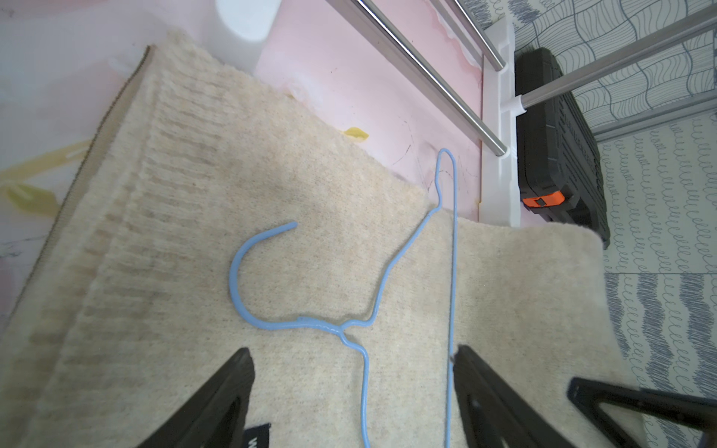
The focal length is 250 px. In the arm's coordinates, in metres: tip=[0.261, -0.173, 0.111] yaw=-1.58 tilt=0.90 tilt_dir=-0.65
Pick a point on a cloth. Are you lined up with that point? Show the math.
Cloth: at (222, 162)
Going straight down, the gripper lands at: (284, 331)
Offset right in the image ≈ -0.042 m
Offset up in the image ≈ 0.090 m
Image right, in the arm's axes = (cos(yaw), sin(yaw)) = (cos(-1.58), sin(-1.58)) = (-0.009, -1.000)
Image up, in the arm's axes = (-sin(yaw), cos(yaw)) = (1.000, -0.009)
Move = offset right * image right + offset up * image up = -0.042 * (-0.009, -1.000) + 0.090 * (1.000, -0.009) = (0.090, 0.041) m
Target = tip + move = (0.261, -0.173) + (0.090, 0.041) = (0.351, -0.132) m
Length of the move = sqrt(0.090^2 + 0.041^2) = 0.099 m
Lined up (within 0.02 m)? 0.099 >= 0.02, so no
